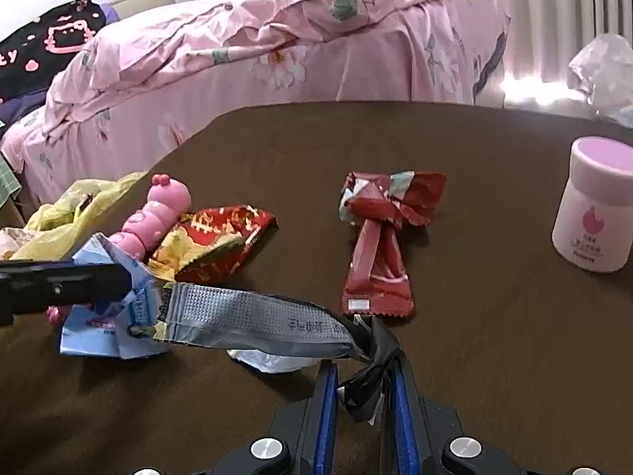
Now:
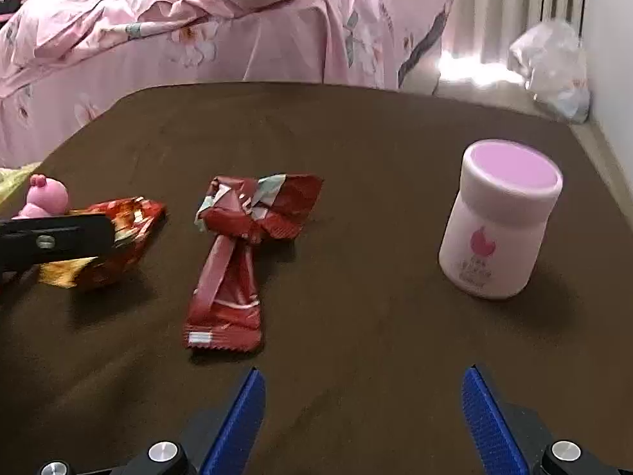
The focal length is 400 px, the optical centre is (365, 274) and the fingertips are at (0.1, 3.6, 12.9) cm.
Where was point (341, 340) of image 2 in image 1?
[483, 305]
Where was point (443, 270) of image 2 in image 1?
[557, 249]
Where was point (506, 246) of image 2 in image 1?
[611, 224]
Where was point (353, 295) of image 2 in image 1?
[487, 271]
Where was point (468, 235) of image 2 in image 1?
[579, 215]
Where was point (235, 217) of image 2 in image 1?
[380, 203]
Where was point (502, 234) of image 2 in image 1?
[608, 213]
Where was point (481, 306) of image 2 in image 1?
[593, 278]
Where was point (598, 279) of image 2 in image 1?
out of view
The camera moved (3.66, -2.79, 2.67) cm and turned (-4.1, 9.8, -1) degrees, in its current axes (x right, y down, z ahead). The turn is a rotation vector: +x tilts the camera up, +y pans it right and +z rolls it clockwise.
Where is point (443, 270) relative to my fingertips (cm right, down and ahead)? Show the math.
Match in image 1: (557, 249)
Lens distortion: large, but it has little effect on this depth
Corrected for the turn = (557, 249) rotated by (4.1, -9.8, 1) degrees = (480, 225)
Shift in y = 225 - 270 = -45 px
Pixels from centre = 225 - 274 = -49 px
Depth = (focal length * move down - pixels from centre * move ahead) / shift = (400 * (-2.79) - (-49) * 2.67) / (-45) = (-1116 - (-130.83)) / (-45) = -985.17 / (-45) = 21.9 cm
Right of the camera = (x - centre x) * depth / focal length = (443 - 365) * 21.9 / 400 = 4.3 cm
Down from the camera = (y - centre y) * depth / focal length = (270 - 274) * 21.9 / 400 = -0.2 cm
From the fingertips = (right, down, depth) - fingertips = (4.3, -0.2, 21.9) - (0.1, 3.6, 12.9) = (4.2, -3.8, 9.0) cm
Between the fingers? no
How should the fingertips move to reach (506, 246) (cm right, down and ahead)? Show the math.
Match in image 1: (611, 224)
Lens distortion: too large to triangulate
Depth: about 18.1 cm
Right of the camera: about 6.7 cm
Down from the camera: about -1.3 cm
From the fingertips = (right, down, depth) - fingertips = (6.7, -1.3, 18.1) - (0.1, 3.6, 12.9) = (6.6, -4.9, 5.2) cm
Between the fingers? no
